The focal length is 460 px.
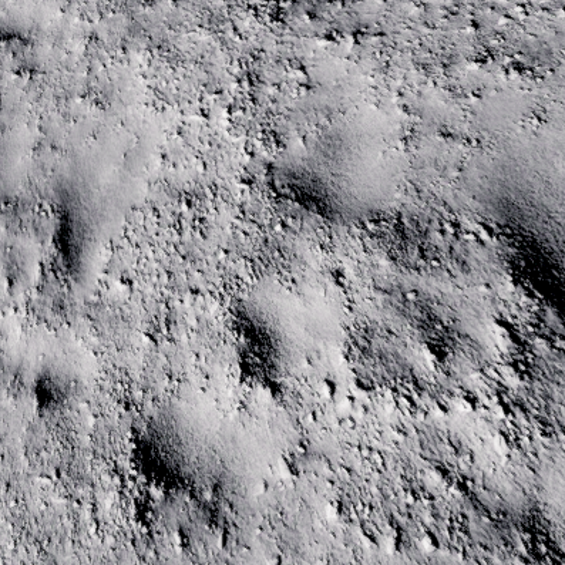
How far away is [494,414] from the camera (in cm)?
246

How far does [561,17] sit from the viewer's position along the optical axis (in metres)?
2.87

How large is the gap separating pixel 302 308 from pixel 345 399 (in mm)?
666

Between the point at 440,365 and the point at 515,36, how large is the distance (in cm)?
237

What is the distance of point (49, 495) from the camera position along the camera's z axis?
370 cm

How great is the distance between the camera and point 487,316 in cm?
258

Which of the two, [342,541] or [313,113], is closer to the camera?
[342,541]

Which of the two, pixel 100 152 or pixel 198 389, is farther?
pixel 100 152

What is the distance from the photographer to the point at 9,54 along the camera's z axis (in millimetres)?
5864

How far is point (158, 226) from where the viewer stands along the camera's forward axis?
399cm

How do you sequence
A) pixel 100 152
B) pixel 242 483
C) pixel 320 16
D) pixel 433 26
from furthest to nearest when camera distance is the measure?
pixel 100 152
pixel 320 16
pixel 433 26
pixel 242 483

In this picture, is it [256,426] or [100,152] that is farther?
[100,152]

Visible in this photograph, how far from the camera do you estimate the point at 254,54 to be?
405 cm

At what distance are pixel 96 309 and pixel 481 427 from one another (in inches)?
125

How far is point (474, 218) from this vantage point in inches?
109

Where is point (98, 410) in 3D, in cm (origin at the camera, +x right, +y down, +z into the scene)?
(-140, 97, 376)

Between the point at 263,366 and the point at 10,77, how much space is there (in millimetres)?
5141

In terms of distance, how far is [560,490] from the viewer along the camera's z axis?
2.25 m

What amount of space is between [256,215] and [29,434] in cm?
258

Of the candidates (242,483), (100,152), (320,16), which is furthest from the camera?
(100,152)

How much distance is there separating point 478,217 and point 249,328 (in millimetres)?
1728

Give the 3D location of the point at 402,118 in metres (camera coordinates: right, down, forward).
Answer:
(0.88, -1.21, 3.19)

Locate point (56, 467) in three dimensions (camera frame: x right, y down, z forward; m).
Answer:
(-1.70, 1.38, 3.76)
